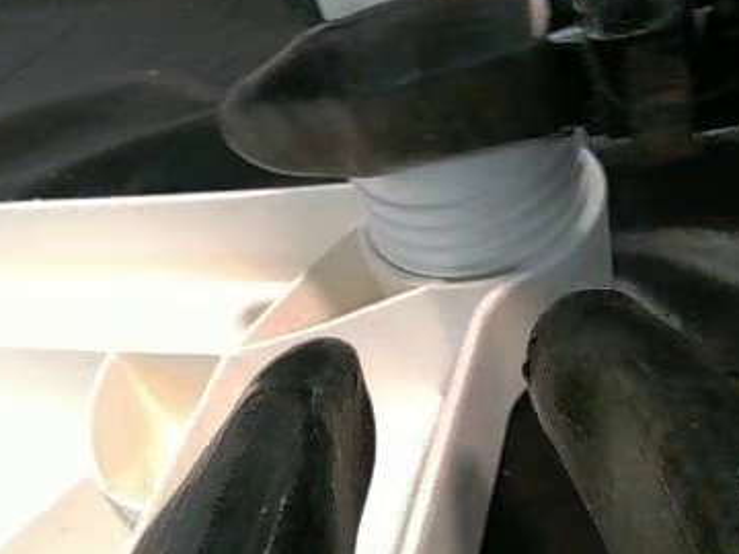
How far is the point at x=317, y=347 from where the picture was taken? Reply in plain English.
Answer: It's 0.096 m away.
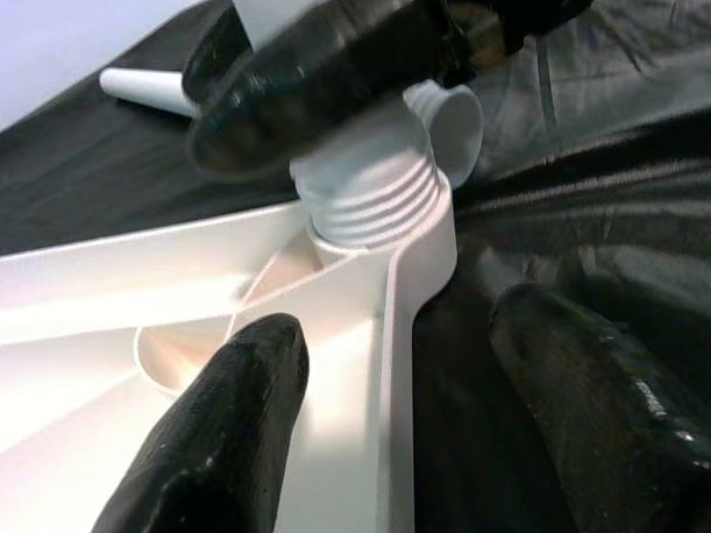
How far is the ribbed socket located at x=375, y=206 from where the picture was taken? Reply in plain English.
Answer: It's 0.134 m away.
